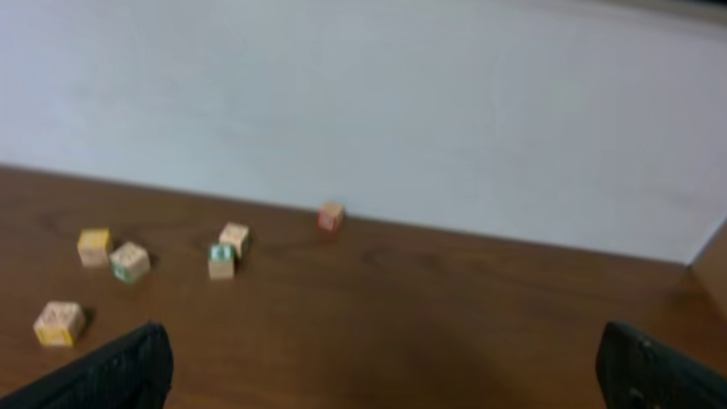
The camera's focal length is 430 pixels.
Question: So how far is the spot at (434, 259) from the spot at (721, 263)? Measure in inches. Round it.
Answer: 18 in.

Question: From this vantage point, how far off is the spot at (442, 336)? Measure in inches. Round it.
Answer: 21 in.

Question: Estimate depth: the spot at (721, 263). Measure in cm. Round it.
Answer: 65 cm.

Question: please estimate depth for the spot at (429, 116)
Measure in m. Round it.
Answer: 0.58 m.

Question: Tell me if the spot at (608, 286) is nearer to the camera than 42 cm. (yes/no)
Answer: No.

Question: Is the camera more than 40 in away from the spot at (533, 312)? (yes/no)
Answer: No.

